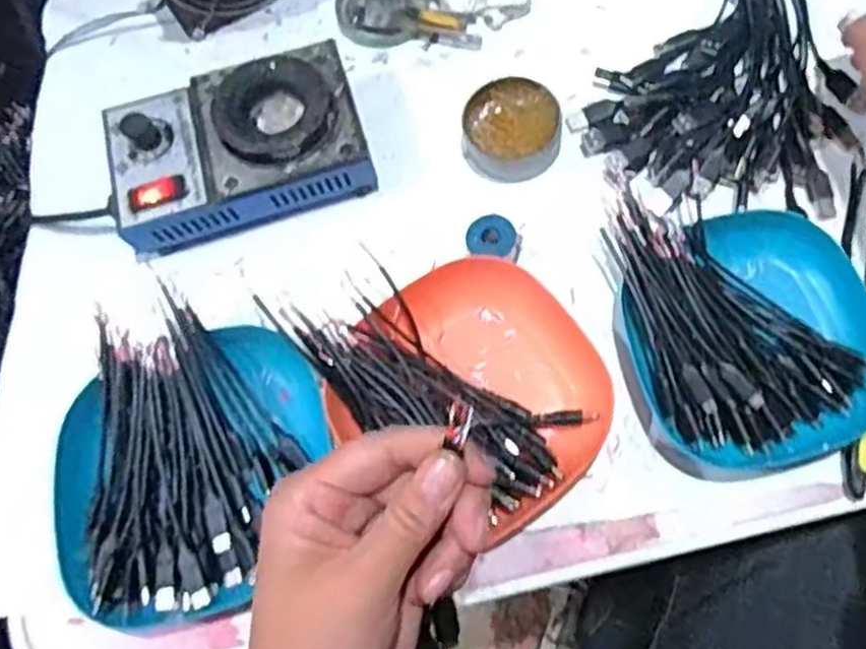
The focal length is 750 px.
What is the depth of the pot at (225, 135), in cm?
47.5
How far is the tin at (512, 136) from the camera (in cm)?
49.4
